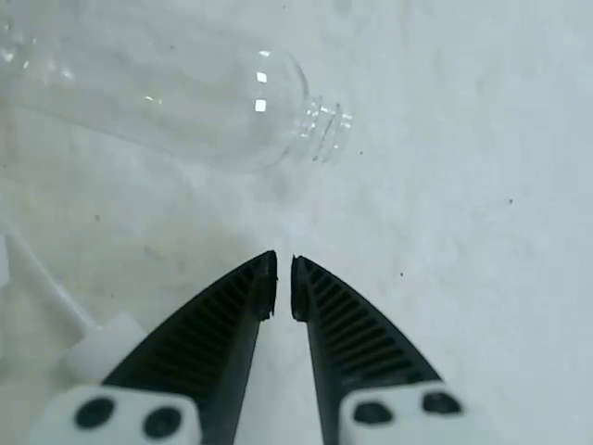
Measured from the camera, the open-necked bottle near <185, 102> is 157 millimeters away.
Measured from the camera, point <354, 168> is 162 millimeters away.
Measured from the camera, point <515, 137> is 172 millimeters away.
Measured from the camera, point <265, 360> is 148 millimeters away.
